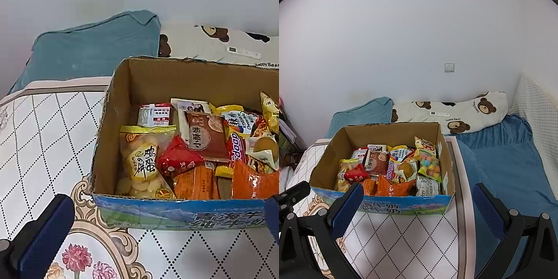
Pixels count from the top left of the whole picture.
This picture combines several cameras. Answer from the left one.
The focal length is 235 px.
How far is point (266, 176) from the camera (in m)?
0.291
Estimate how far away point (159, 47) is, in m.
1.025
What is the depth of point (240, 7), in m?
1.002
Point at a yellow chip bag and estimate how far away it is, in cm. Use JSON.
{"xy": [142, 158], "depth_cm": 31.2}
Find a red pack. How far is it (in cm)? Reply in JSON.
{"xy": [178, 159], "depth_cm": 30.4}
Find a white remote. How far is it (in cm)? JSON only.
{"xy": [243, 53], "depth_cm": 101.8}
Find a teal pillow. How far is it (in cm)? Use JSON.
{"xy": [94, 47], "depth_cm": 104.1}
